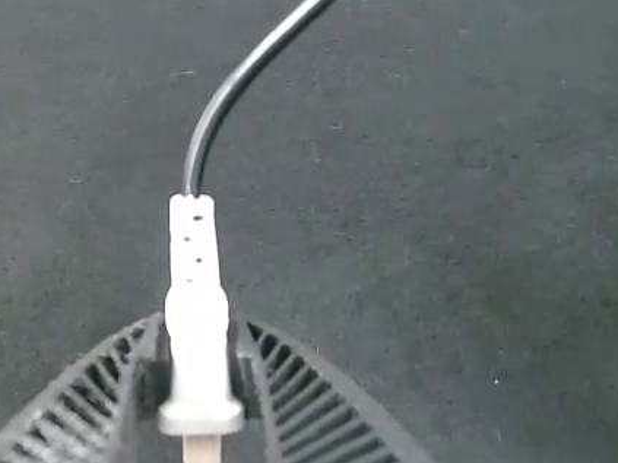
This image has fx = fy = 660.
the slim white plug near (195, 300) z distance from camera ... 129 mm
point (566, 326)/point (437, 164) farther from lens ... point (437, 164)
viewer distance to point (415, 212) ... 256 mm
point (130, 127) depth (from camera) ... 305 mm
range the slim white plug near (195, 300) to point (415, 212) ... 143 mm
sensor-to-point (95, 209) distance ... 286 mm
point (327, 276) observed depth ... 250 mm
